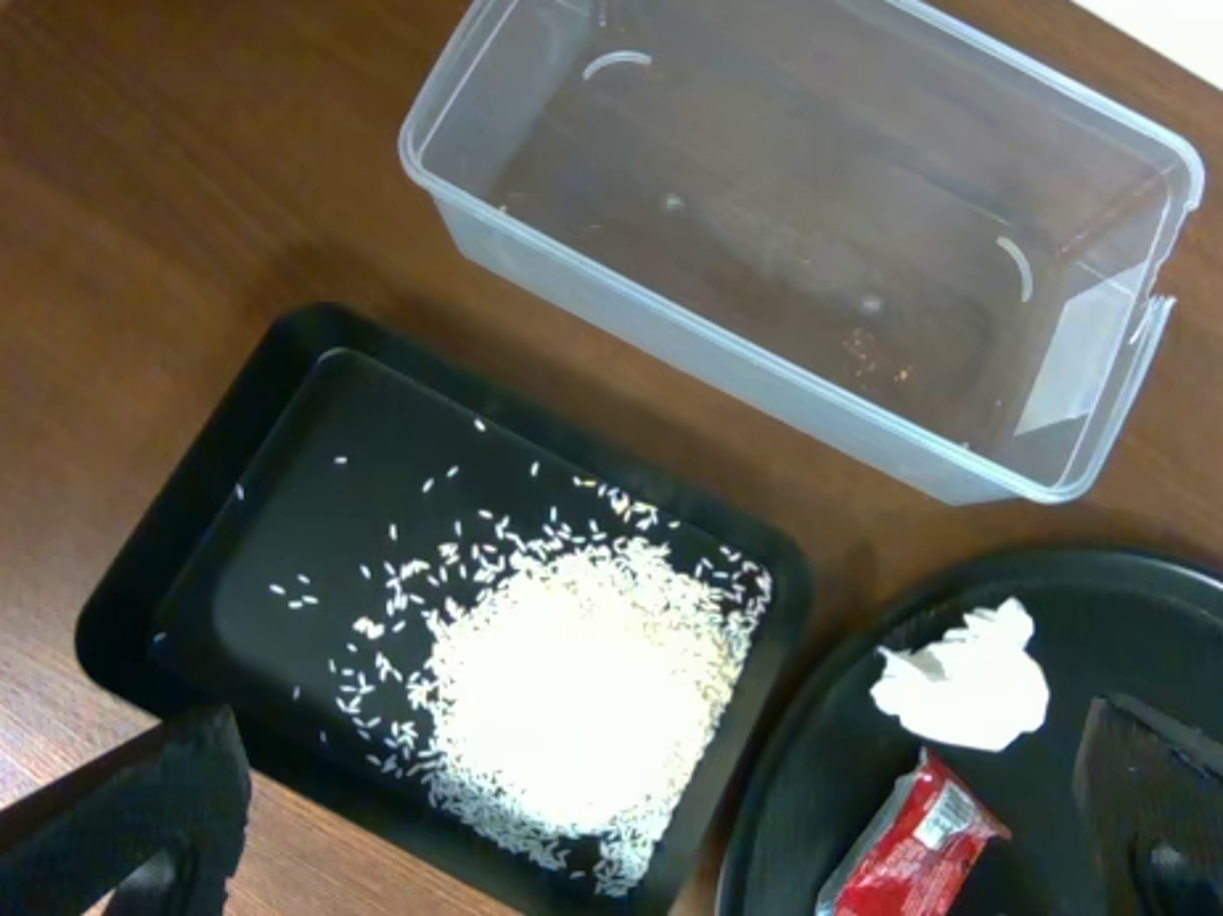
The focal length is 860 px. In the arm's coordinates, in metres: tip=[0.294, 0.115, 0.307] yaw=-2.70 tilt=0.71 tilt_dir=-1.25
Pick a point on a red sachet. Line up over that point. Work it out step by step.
Red sachet: at (906, 867)
Where the gripper would land: (601, 677)
Offset right in the picture ≈ 0.138 m
Offset up in the picture ≈ -0.082 m
Picture right, in the arm's axes = (cos(yaw), sin(yaw)) = (cos(-2.70), sin(-2.70)) = (-0.904, -0.427)
Picture up, in the arm's axes = (-sin(yaw), cos(yaw)) = (0.427, -0.904)
Move = offset right * picture right + offset up * picture up = 0.138 * (-0.904, -0.427) + (-0.082) * (0.427, -0.904) = (-0.160, 0.015) m
New position = tip + move = (0.294, 0.115) + (-0.160, 0.015) = (0.134, 0.130) m
Length of the move = sqrt((-0.160)^2 + 0.015^2) = 0.161 m
Lined up already (within 0.02 m)? 0.161 >= 0.02, so no
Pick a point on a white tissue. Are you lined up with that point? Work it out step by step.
White tissue: at (964, 692)
Where the gripper would land: (601, 677)
Offset right in the picture ≈ 0.160 m
Offset up in the picture ≈ -0.006 m
Picture right, in the arm's axes = (cos(yaw), sin(yaw)) = (cos(-2.70), sin(-2.70)) = (-0.904, -0.427)
Picture up, in the arm's axes = (-sin(yaw), cos(yaw)) = (0.427, -0.904)
Move = offset right * picture right + offset up * picture up = 0.160 * (-0.904, -0.427) + (-0.006) * (0.427, -0.904) = (-0.147, -0.063) m
New position = tip + move = (0.294, 0.115) + (-0.147, -0.063) = (0.147, 0.052) m
Length of the move = sqrt((-0.147)^2 + (-0.063)^2) = 0.160 m
Lined up (within 0.02 m)? 0.160 >= 0.02, so no
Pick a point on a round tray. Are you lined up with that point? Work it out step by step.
Round tray: at (1158, 634)
Where the gripper would land: (601, 677)
Offset right in the picture ≈ 0.280 m
Offset up in the picture ≈ 0.021 m
Picture right, in the arm's axes = (cos(yaw), sin(yaw)) = (cos(-2.70), sin(-2.70)) = (-0.904, -0.427)
Picture up, in the arm's axes = (-sin(yaw), cos(yaw)) = (0.427, -0.904)
Move = offset right * picture right + offset up * picture up = 0.280 * (-0.904, -0.427) + 0.021 * (0.427, -0.904) = (-0.244, -0.139) m
New position = tip + move = (0.294, 0.115) + (-0.244, -0.139) = (0.050, -0.024) m
Length of the move = sqrt((-0.244)^2 + (-0.139)^2) = 0.281 m
Lined up (within 0.02 m)? 0.281 >= 0.02, so no
